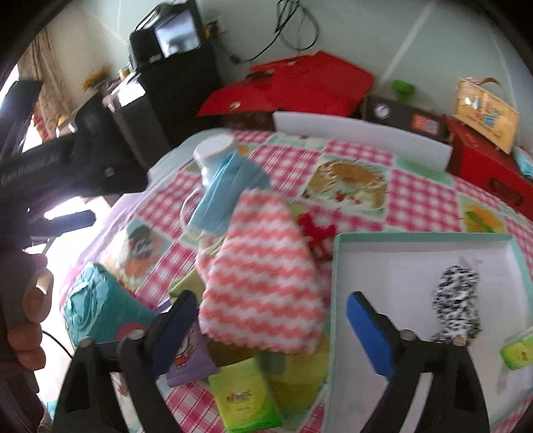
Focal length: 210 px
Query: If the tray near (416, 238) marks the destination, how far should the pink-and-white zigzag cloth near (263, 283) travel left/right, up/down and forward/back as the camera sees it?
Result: Right 16.0 cm, up 3.8 cm, forward 0.4 cm.
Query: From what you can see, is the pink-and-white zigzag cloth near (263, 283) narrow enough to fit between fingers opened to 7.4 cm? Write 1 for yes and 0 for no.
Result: 0
